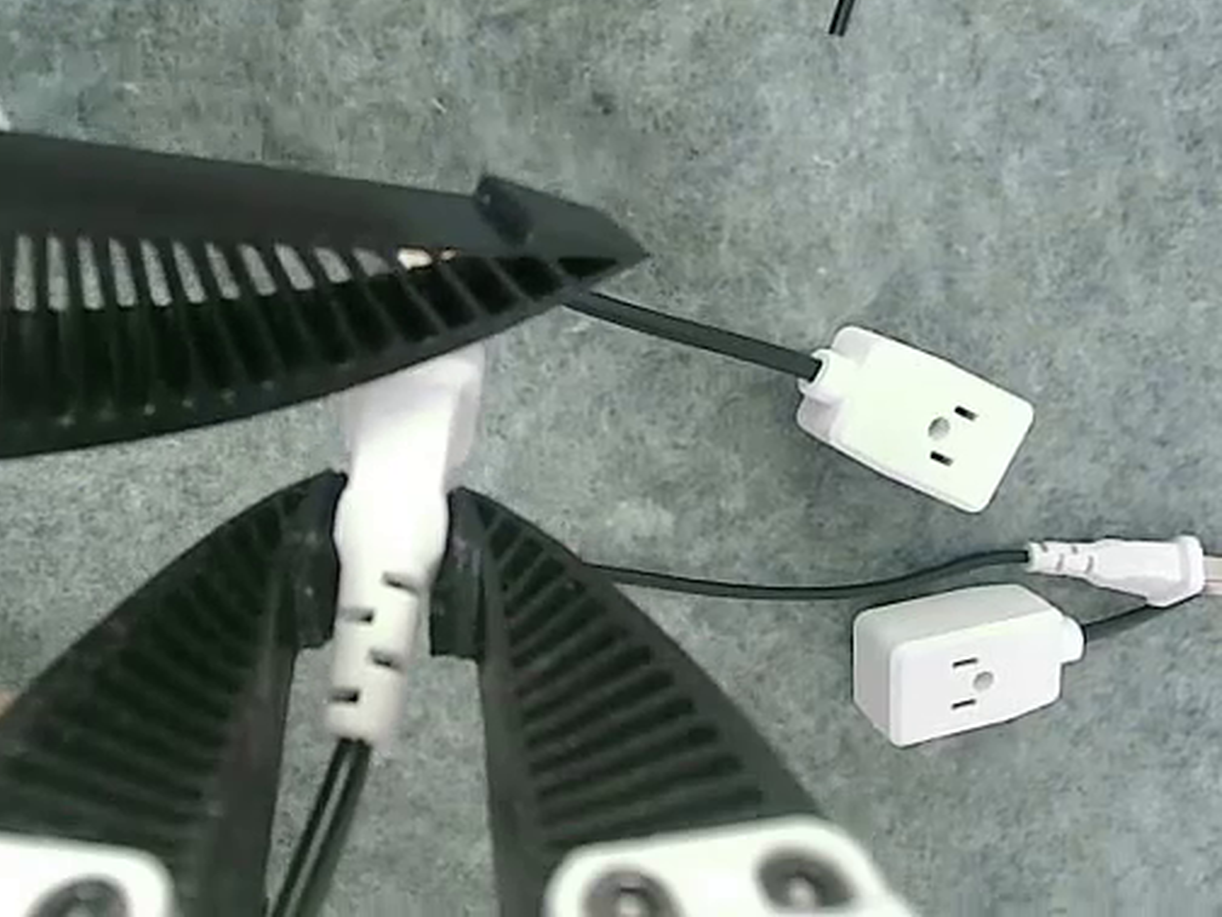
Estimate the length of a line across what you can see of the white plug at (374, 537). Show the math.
Actual span ≈ 1.1 cm
Edge pixels: (336, 530), (445, 550)
Span in pixels = √((445 - 336)² + (550 - 530)²) = 111 px
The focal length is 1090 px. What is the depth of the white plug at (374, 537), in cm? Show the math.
Depth = focal length · actual span / span in pixels = 1090 · 1.1 / 111 = 10.8 cm
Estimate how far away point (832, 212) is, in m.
0.263
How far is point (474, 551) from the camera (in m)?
0.115
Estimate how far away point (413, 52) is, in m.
0.242
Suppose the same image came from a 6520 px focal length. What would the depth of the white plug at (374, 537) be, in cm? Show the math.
Depth = focal length · actual span / span in pixels = 6520 · 1.1 / 111 = 64.6 cm
